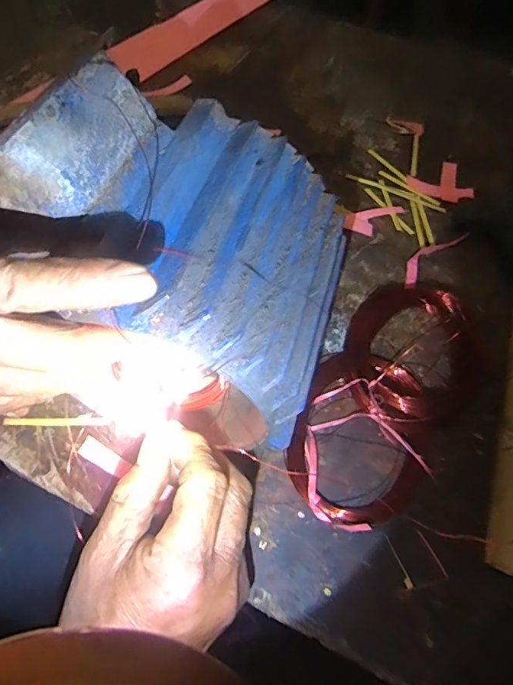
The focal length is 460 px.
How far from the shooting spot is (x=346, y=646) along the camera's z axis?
0.262 m

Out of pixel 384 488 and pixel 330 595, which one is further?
pixel 384 488

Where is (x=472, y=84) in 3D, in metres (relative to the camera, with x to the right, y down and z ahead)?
(0.276, -0.331, 0.566)

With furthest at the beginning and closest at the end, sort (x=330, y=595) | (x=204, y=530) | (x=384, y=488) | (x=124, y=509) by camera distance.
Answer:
(x=384, y=488) → (x=330, y=595) → (x=124, y=509) → (x=204, y=530)

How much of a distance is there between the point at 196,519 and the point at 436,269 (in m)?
0.317

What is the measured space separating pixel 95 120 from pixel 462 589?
330 mm

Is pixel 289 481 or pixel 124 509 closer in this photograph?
pixel 124 509

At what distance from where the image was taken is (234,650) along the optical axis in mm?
781

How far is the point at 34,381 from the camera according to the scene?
0.652 feet

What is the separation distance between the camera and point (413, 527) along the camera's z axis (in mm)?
295

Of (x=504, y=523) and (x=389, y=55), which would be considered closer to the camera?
(x=504, y=523)

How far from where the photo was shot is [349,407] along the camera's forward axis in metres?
0.341

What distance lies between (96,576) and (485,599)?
0.736 feet

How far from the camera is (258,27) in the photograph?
0.631 m

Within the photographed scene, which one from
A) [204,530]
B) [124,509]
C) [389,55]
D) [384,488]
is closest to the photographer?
[204,530]

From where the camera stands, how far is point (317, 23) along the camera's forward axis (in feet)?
2.093

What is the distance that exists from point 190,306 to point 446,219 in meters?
0.349

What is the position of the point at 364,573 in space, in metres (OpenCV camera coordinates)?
(0.066, 0.142, 0.285)

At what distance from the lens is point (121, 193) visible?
0.706 ft

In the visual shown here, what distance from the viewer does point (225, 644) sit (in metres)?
0.792

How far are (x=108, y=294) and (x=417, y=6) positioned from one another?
1257mm

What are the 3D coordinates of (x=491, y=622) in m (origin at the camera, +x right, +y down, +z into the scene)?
(0.138, 0.164, 0.272)

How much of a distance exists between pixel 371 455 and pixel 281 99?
447mm
